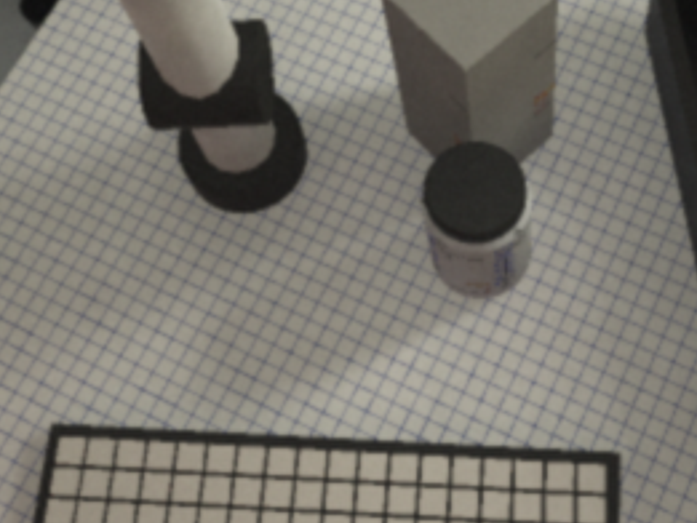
Input: What is the distance between the camera and point (x=236, y=505)?
Options: 33.6 in | 47.6 in
Output: 33.6 in
Input: How far would I have to move to get from the jar at (x=479, y=220) to point (x=578, y=454) in a straight line?
Options: 3.4 in | 6.4 in
Output: 6.4 in
Input: What distance separates the jar at (x=479, y=220) from the camera?
Options: 30.9 in | 66.7 in
Output: 30.9 in
Input: Please tell me whether the box at (x=474, y=46) or point (x=391, y=276) is farther from the camera.
Options: point (x=391, y=276) | the box at (x=474, y=46)
Output: point (x=391, y=276)
